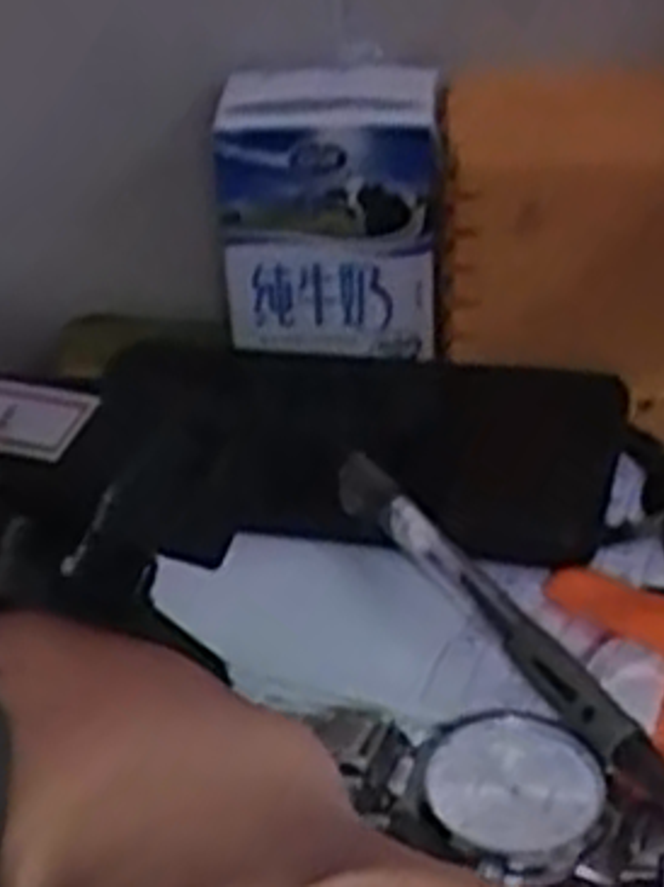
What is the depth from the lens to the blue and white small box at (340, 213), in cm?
48.1
